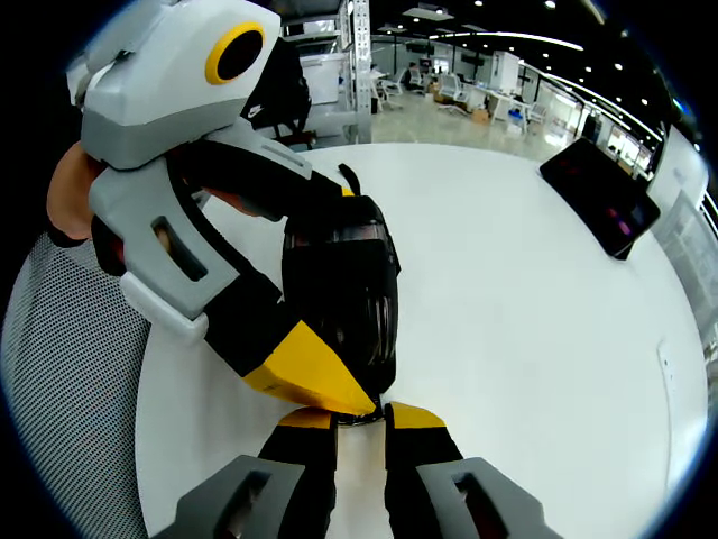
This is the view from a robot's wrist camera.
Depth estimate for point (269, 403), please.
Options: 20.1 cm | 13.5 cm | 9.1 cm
13.5 cm
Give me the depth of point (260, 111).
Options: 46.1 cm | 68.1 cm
68.1 cm
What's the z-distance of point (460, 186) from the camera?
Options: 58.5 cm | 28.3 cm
28.3 cm
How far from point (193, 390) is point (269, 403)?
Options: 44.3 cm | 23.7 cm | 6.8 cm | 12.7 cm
6.8 cm
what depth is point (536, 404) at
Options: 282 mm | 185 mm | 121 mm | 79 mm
121 mm
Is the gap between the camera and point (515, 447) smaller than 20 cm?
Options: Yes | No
Yes
